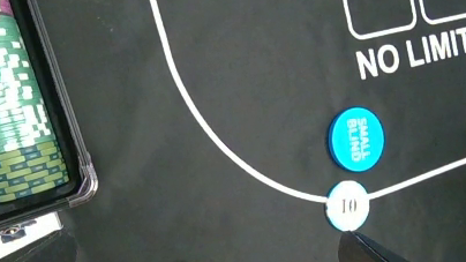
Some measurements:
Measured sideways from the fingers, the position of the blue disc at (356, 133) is 11 cm to the right.
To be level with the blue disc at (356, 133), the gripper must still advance 18 cm.
